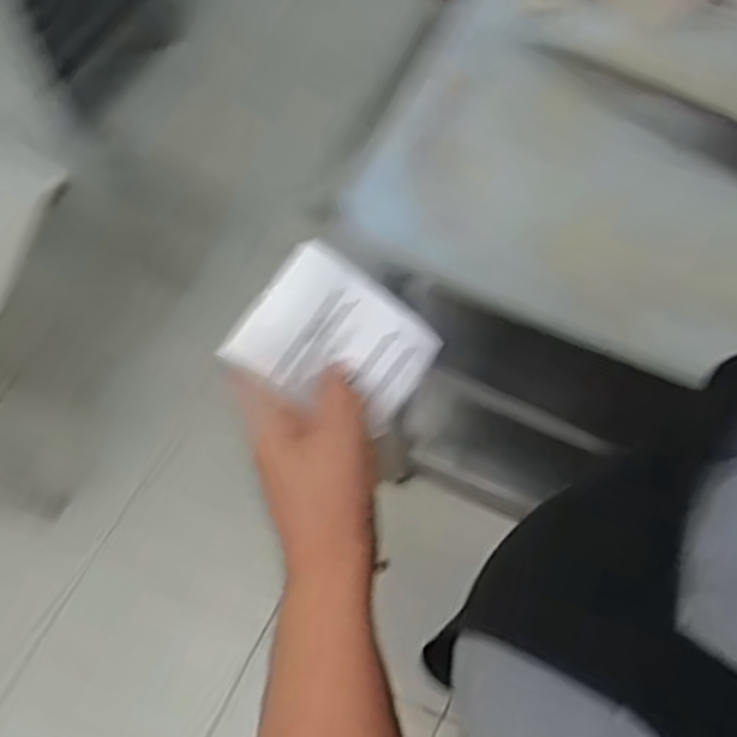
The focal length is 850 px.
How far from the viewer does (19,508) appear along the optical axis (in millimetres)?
1434

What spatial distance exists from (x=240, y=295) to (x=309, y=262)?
1.248m

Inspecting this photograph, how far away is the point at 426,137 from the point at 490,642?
1.423 ft

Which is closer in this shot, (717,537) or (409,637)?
(717,537)

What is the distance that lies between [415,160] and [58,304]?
1.040m

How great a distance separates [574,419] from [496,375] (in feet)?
0.324

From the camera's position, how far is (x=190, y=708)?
1446mm

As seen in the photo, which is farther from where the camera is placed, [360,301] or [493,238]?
[493,238]

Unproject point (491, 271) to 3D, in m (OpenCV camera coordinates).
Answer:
(0.090, -0.071, 0.613)

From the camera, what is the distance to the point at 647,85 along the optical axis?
65.3 cm

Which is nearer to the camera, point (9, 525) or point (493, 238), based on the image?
point (493, 238)

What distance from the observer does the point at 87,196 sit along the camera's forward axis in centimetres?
152.1

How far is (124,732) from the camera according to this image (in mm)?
1402

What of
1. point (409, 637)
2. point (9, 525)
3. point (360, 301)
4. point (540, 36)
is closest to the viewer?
point (360, 301)

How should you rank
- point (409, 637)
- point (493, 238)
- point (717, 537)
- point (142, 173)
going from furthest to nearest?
1. point (142, 173)
2. point (409, 637)
3. point (493, 238)
4. point (717, 537)

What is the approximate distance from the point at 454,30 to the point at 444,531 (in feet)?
2.781

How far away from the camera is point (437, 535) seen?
1.367 m

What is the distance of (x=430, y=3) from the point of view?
167.1cm

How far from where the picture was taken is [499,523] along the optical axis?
1390 millimetres

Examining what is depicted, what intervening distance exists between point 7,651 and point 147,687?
22.4 centimetres

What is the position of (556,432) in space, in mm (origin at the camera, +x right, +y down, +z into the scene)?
(214, 72, 953)

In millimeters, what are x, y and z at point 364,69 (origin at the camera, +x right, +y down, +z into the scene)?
(-7, -599, 1678)

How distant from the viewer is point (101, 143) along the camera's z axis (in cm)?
150.6
